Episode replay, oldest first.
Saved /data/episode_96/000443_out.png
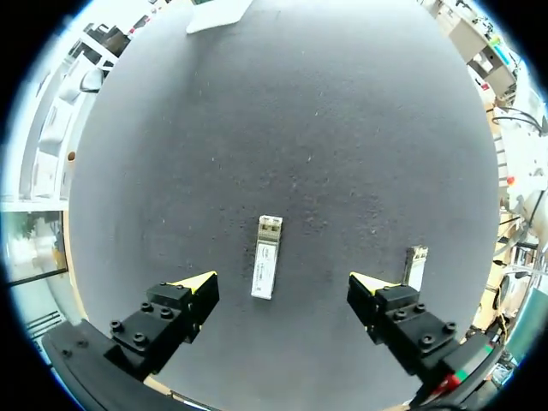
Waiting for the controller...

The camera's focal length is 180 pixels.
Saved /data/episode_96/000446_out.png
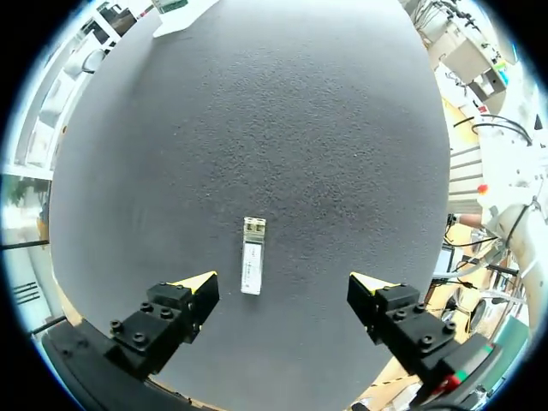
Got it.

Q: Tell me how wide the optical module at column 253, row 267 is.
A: approx. 14mm
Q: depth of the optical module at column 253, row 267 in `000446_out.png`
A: approx. 120mm
